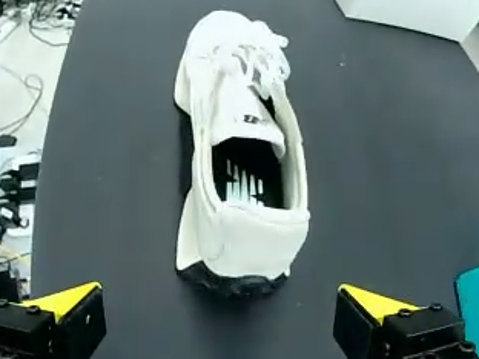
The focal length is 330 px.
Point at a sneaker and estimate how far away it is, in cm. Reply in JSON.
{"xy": [244, 212], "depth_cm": 17.4}
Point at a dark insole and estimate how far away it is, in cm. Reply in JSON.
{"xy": [244, 163], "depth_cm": 25.9}
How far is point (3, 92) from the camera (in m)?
1.219
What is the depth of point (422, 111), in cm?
37.7
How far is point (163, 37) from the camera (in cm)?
37.4
